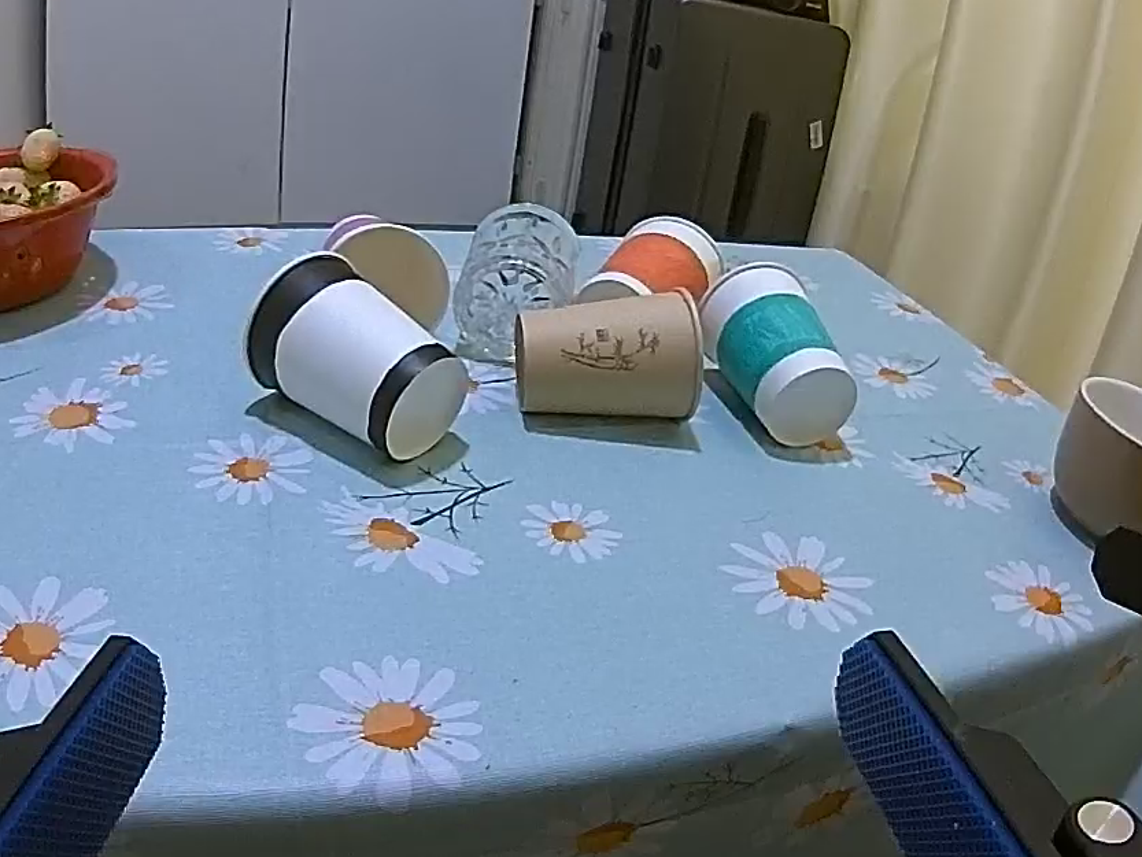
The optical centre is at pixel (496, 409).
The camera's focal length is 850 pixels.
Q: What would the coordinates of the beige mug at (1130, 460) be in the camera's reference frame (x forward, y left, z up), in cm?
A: (35.6, -32.7, -2.6)
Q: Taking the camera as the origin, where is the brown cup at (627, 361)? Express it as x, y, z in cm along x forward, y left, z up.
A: (41.3, -6.0, 2.4)
